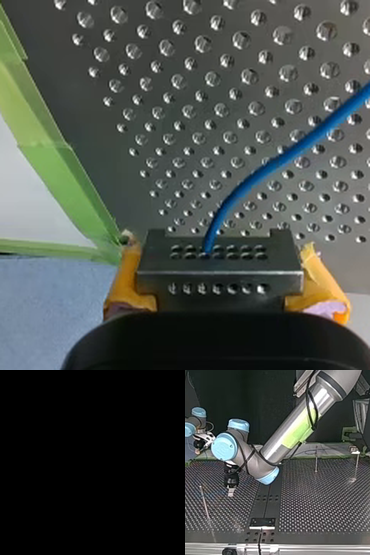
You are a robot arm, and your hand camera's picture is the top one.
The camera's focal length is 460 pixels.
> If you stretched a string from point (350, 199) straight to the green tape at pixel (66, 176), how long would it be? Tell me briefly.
205 mm
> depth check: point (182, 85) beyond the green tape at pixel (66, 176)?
Nope.
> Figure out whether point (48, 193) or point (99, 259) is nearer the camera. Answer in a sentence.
Point (48, 193) is nearer.
